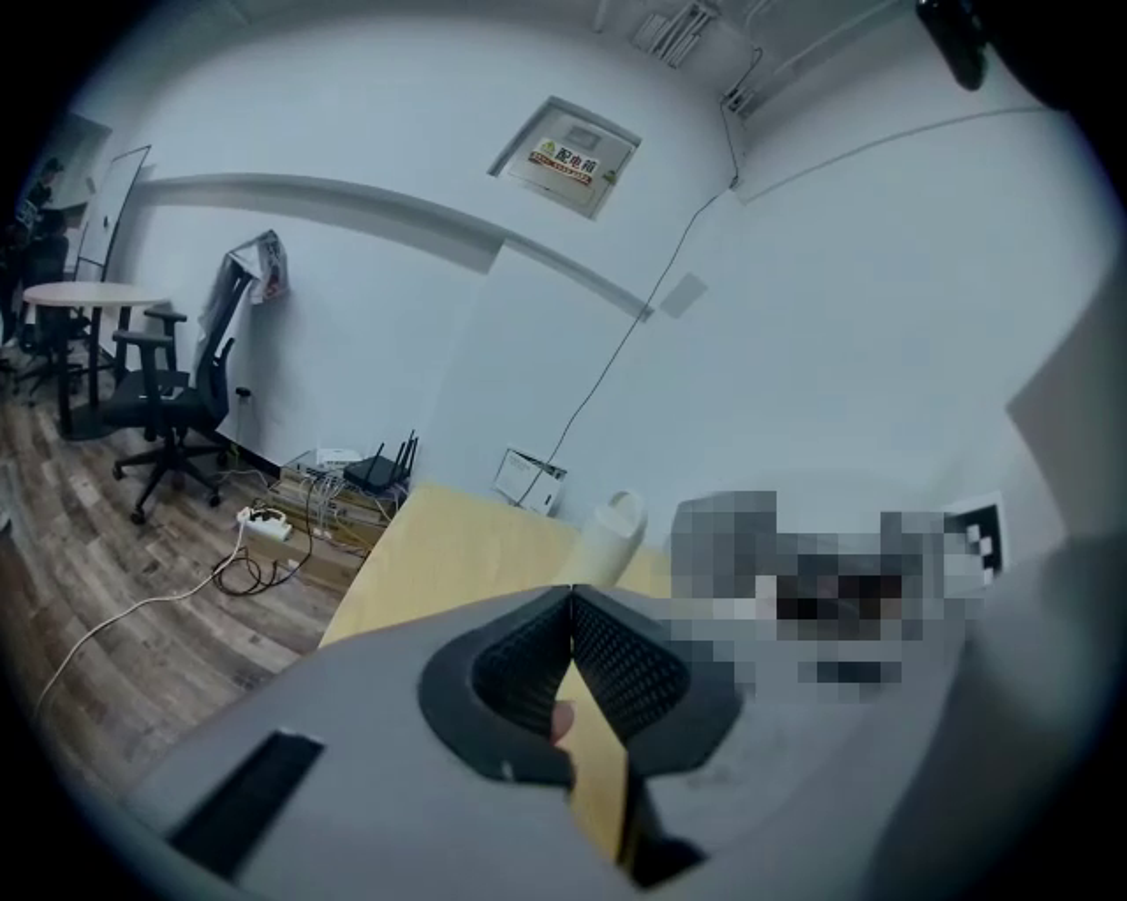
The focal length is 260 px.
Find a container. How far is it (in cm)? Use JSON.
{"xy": [613, 535], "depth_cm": 24.0}
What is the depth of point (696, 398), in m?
0.740
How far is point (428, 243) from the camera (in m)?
0.853
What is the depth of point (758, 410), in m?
0.537
